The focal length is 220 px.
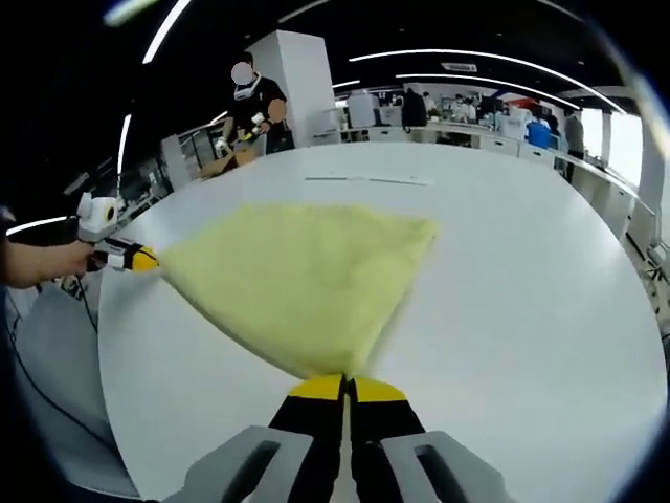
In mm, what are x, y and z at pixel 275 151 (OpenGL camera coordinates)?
(-512, 895, -1438)

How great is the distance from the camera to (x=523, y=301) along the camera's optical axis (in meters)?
0.131

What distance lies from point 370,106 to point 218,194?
6.921 feet

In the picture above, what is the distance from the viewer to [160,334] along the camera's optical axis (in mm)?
166

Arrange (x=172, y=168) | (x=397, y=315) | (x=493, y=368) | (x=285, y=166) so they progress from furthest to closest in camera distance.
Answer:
(x=172, y=168), (x=285, y=166), (x=397, y=315), (x=493, y=368)

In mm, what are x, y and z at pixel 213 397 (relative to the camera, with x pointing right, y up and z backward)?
(-91, -88, -116)

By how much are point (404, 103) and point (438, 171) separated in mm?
2014

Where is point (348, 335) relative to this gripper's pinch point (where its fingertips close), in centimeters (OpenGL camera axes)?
(-0.9, 1.5, -0.5)

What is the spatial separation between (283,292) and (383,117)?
2443mm

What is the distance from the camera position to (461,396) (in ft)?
0.315

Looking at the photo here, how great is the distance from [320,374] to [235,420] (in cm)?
6.6

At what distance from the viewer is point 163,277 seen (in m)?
0.250

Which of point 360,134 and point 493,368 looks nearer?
point 493,368

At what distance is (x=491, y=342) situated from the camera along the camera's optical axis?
115 mm

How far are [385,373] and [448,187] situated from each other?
34.5cm

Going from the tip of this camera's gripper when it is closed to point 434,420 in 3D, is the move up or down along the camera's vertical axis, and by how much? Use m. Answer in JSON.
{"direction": "down", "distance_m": 0.024}

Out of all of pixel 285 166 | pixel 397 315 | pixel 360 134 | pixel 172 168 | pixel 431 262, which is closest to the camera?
pixel 397 315

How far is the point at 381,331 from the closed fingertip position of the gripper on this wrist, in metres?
0.024

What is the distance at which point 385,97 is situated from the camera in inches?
157.61

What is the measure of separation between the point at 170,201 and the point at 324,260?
1.207m

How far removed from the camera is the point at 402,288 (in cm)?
16.1

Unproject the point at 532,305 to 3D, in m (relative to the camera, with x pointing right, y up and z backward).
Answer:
(0.147, -0.027, -0.126)

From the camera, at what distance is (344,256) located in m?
0.193

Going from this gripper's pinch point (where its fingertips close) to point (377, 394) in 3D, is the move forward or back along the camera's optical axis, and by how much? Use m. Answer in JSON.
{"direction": "back", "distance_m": 0.042}

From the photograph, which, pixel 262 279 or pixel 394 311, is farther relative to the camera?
pixel 262 279

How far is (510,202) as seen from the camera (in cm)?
27.3

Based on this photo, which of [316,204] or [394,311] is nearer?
[394,311]
